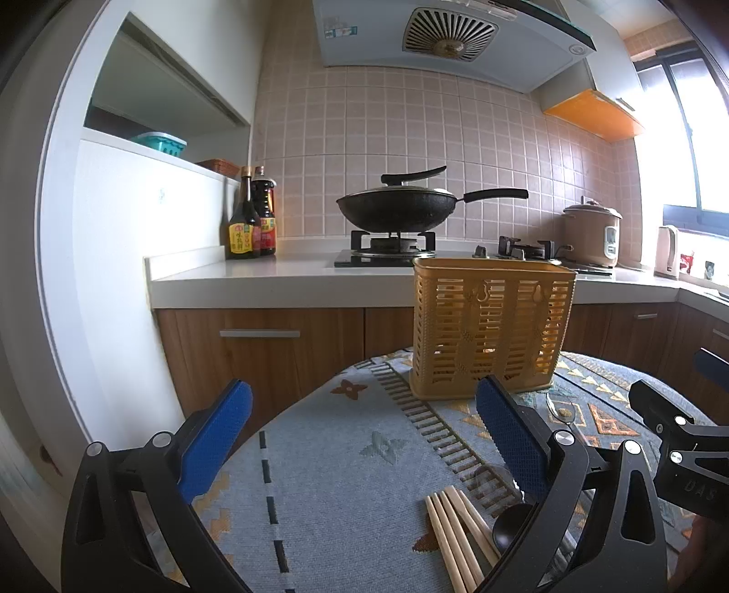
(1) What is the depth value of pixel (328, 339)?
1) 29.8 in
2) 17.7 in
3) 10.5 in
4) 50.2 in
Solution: 2
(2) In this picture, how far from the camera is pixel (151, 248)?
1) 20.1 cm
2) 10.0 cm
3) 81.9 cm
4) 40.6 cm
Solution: 4
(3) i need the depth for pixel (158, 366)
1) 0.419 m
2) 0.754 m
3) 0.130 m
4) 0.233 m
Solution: 1
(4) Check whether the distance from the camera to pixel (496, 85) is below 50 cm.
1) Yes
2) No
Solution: 2
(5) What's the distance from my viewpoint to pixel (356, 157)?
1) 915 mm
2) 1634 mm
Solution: 1
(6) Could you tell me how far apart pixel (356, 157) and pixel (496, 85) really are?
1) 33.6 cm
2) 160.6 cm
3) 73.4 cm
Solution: 3
